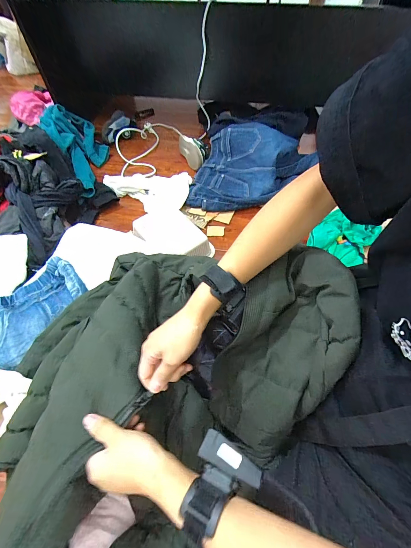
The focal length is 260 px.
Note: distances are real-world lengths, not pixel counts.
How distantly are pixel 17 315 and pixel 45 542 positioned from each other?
17.26 inches

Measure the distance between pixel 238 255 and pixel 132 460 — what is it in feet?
0.845

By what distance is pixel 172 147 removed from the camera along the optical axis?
4.012 feet

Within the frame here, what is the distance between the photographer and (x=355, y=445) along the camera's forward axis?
1.029 ft

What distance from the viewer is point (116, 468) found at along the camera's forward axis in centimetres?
27.6

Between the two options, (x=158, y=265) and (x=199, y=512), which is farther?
(x=158, y=265)

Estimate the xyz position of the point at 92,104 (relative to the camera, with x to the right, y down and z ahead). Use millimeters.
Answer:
(-641, -960, 1480)

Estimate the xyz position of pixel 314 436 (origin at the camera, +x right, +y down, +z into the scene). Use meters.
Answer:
(0.153, 0.230, 0.369)

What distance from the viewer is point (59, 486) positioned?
27.4 centimetres

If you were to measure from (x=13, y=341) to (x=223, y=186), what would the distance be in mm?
784

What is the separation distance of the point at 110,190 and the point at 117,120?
419 mm

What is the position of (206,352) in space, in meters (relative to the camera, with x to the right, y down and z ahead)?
(0.002, 0.157, 0.522)

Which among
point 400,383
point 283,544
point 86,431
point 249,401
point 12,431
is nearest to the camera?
point 283,544

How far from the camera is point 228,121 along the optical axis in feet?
3.531

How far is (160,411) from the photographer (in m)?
0.464

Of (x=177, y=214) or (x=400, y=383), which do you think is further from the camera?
(x=177, y=214)

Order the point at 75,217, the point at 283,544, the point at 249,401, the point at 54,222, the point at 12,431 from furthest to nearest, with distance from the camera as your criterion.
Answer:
the point at 75,217
the point at 54,222
the point at 12,431
the point at 249,401
the point at 283,544

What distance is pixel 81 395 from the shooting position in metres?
0.340

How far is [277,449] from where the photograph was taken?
397mm

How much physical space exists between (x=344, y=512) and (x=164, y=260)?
0.500 meters

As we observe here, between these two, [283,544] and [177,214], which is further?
[177,214]

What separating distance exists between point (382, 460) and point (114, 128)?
140.1 centimetres

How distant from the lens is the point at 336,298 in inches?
12.78
